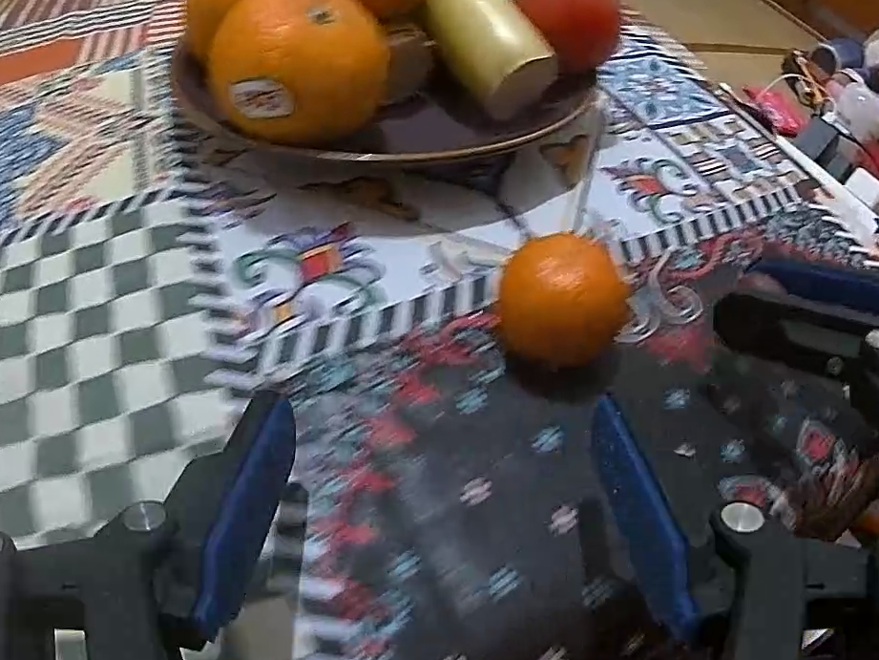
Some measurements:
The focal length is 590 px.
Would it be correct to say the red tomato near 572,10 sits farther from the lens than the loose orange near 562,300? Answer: yes
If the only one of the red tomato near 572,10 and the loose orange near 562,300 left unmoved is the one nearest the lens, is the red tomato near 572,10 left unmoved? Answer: no
